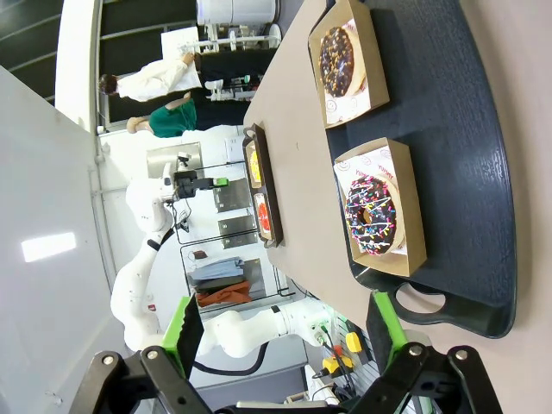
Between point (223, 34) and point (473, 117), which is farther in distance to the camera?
point (223, 34)

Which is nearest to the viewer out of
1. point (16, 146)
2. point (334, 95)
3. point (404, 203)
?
point (404, 203)

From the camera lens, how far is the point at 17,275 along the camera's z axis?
1777 mm

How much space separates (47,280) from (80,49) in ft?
10.819

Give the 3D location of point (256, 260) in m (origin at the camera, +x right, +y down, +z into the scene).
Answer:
(-0.351, 0.698, 4.616)

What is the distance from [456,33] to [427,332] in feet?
1.055

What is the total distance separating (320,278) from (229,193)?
406.2 cm

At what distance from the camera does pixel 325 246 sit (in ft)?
2.000

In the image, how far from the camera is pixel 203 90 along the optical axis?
2.959 m

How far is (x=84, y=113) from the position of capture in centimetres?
365.1

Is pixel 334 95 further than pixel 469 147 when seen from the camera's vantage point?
Yes

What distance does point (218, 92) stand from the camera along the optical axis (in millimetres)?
3166

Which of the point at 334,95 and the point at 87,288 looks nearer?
the point at 334,95

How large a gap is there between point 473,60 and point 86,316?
3.707 m

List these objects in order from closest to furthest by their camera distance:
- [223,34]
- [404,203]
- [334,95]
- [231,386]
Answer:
[404,203]
[334,95]
[223,34]
[231,386]

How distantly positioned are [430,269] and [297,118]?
16.69 inches

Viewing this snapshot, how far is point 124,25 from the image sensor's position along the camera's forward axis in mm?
3776

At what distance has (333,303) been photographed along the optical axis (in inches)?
24.47

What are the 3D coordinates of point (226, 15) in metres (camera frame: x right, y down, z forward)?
(-0.526, -1.943, 2.604)

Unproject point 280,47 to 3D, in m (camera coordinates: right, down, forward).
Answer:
(0.001, -0.369, 0.625)

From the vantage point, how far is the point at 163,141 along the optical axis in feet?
14.345

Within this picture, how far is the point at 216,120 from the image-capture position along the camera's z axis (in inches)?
114.48

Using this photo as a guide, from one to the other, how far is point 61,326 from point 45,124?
6.682 feet
